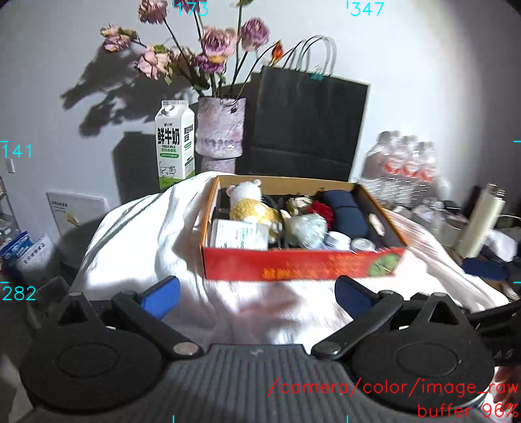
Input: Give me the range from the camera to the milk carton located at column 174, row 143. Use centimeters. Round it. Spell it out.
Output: fifty centimetres
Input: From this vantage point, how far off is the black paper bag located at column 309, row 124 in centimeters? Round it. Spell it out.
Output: fifty-one centimetres
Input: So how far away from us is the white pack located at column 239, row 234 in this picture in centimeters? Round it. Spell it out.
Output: thirty-three centimetres
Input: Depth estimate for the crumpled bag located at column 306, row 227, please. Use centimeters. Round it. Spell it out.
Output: thirty-six centimetres
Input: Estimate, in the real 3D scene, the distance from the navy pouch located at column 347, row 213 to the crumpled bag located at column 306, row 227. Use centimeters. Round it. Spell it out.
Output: thirteen centimetres
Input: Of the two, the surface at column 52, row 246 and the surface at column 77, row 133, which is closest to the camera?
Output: the surface at column 77, row 133
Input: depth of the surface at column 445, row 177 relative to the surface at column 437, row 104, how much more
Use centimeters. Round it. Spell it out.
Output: eleven centimetres
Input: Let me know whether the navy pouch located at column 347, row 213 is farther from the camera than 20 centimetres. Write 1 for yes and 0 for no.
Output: 1
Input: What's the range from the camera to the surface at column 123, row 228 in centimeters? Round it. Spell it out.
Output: thirty-five centimetres
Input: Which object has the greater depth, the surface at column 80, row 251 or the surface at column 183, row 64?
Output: the surface at column 80, row 251
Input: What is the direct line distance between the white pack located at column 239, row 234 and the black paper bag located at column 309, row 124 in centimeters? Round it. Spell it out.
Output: thirty-three centimetres
